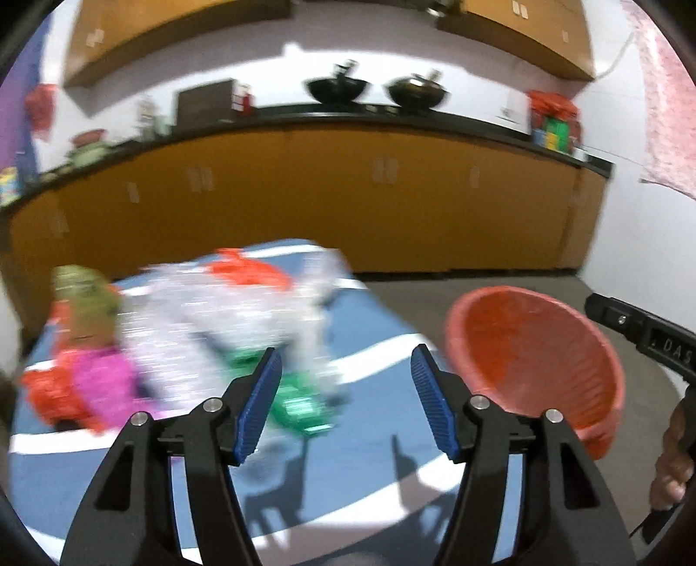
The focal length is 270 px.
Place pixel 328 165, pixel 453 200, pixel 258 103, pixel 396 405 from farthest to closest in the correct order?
pixel 258 103
pixel 453 200
pixel 328 165
pixel 396 405

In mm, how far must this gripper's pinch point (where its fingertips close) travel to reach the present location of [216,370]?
118

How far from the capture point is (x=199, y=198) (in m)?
1.00

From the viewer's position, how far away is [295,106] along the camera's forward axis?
4.208 feet

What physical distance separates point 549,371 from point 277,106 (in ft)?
5.48

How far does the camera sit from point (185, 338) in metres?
0.19

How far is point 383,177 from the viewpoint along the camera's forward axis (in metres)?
1.03

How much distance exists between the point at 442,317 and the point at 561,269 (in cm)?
120.6

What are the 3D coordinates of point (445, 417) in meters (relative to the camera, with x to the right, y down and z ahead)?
(0.030, 0.041, 0.071)

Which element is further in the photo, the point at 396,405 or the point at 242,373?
the point at 396,405

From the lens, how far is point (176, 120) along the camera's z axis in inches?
45.65

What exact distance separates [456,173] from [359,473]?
115.5cm

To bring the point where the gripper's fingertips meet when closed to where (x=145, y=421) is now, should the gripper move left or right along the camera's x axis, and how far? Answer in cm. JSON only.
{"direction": "left", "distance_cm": 6.1}

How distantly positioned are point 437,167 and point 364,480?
1123mm

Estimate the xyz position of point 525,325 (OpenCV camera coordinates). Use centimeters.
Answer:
(30.4, 7.3, 38.3)

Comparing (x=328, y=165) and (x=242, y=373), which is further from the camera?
(x=328, y=165)

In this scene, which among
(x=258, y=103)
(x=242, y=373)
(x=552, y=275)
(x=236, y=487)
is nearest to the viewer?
(x=236, y=487)

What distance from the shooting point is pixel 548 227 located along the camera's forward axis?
1182 millimetres

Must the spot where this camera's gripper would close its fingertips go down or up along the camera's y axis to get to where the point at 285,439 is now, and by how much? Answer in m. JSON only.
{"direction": "down", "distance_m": 0.092}

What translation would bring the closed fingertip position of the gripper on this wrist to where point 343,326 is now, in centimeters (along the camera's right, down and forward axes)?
(-0.5, 1.5, 17.5)

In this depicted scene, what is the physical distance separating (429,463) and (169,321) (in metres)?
0.24

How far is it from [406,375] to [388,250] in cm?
100.6

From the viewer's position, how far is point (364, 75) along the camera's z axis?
3.983ft

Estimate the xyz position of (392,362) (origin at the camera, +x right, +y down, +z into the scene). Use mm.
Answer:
(45, 80, 263)

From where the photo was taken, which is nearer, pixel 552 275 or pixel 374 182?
pixel 374 182

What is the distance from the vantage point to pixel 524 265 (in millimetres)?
1319

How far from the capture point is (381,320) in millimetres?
318
